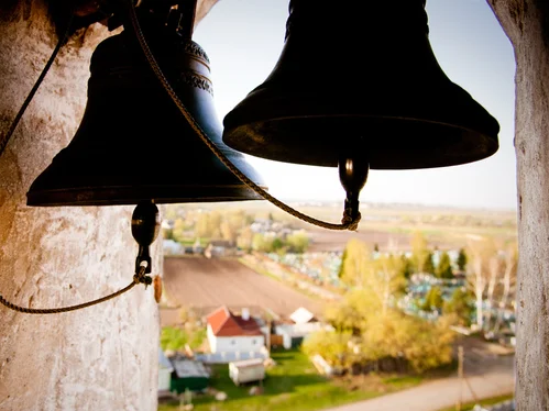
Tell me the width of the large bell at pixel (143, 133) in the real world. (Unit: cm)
The large bell at pixel (143, 133): about 41.4 centimeters.
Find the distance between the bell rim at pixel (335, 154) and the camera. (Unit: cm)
About 91.5 centimeters from the camera.
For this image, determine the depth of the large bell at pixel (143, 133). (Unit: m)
Roughly 0.916 meters from the viewpoint.
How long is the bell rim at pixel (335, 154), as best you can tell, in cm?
About 47.2 centimeters, I think.
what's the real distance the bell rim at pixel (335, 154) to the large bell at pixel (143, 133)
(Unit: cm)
Around 35.4 centimeters, point to point.
